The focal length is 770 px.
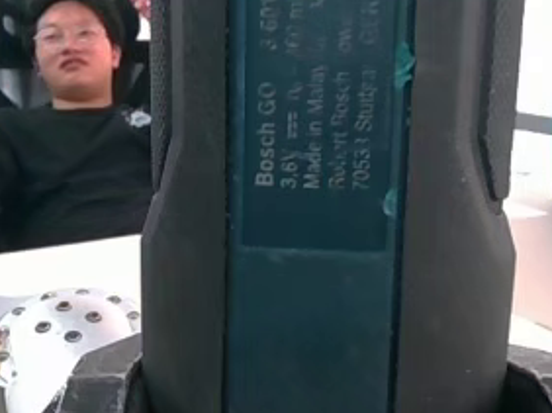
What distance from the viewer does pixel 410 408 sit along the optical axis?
0.217 ft

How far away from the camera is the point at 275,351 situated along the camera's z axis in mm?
66

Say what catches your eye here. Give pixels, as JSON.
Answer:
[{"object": "seated person", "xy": [75, 147]}]

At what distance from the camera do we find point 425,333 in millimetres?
65

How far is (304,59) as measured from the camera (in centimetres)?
6.3

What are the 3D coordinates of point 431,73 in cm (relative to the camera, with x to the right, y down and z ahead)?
(1.3, -1.1, 6.3)

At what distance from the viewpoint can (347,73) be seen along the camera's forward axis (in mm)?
63

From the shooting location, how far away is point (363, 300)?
0.06 metres

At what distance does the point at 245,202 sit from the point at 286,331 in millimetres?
12

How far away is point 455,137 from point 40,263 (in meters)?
0.59

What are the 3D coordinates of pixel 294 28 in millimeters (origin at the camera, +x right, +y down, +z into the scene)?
(2, -14, 63)

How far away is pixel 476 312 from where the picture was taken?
6.7 centimetres

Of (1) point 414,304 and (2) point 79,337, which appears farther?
(2) point 79,337

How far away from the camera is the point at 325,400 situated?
0.216 feet

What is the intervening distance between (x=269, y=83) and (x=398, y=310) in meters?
0.02

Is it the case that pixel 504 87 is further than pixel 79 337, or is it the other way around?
pixel 79 337
